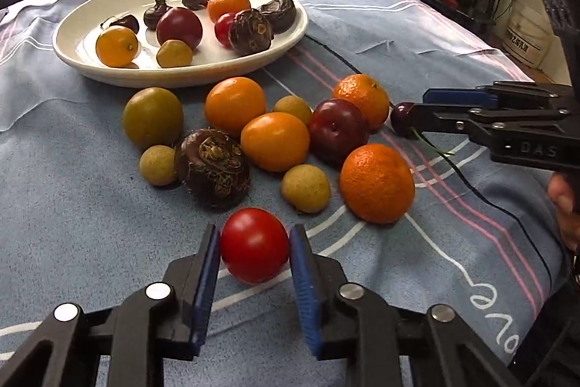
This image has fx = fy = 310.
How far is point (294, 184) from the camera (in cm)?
15.4
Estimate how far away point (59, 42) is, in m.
0.23
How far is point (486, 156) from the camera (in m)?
0.19
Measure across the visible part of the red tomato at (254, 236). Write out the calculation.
Physical size ≈ 3.1 cm
Endpoints: (254, 207), (254, 284)
Size in pixels = 284 − 207 = 77 px
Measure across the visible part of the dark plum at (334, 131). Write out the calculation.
Physical size ≈ 3.9 cm
Endpoints: (312, 153), (358, 108)
Size in pixels = √((358 − 312)² + (153 − 108)²) = 64 px
